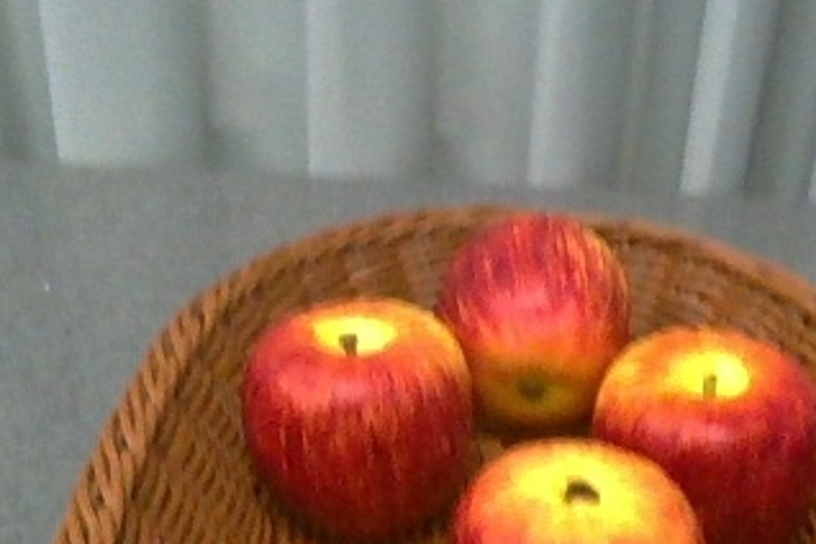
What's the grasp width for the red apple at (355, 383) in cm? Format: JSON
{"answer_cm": 6.8}
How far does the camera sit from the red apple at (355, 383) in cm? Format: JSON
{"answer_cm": 28.9}
